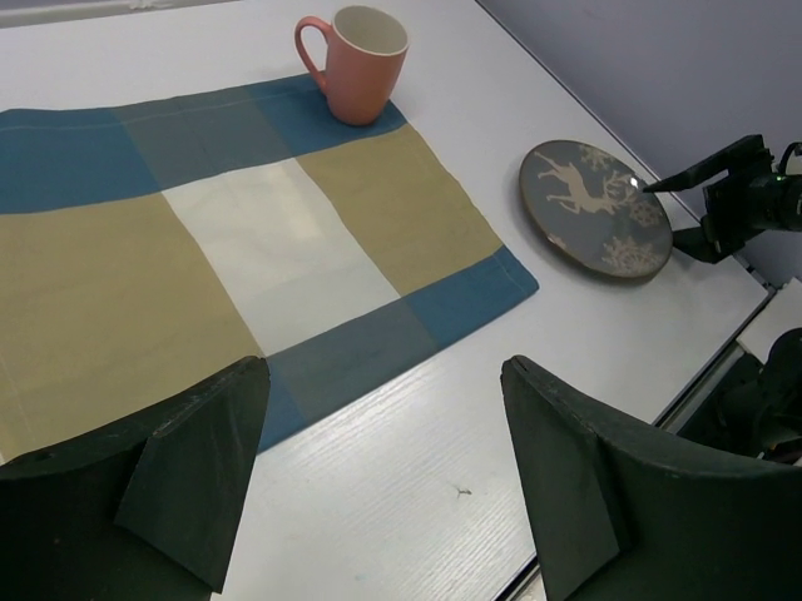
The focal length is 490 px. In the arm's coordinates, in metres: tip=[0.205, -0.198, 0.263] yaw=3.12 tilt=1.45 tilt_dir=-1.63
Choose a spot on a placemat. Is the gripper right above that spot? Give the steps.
Placemat: at (114, 287)
Spot straight below the gripper: (301, 505)
Offset right in the image ≈ -0.164 m
Offset up in the image ≈ 0.154 m
Image right, in the arm's axes = (cos(yaw), sin(yaw)) = (cos(3.12), sin(3.12)) = (-1.000, 0.022)
Image up, in the arm's axes = (-sin(yaw), cos(yaw)) = (-0.022, -1.000)
Move = offset right × image right + offset up × image up = -0.164 × (-1.000, 0.022) + 0.154 × (-0.022, -1.000) = (0.161, -0.158) m
Goal = tip + move = (0.205, -0.198) + (0.161, -0.158) = (0.366, -0.356) m
Length of the move = √(0.161² + (-0.158)²) = 0.226 m
Lined up (within 0.02 m)? 0.226 ≥ 0.02, so no
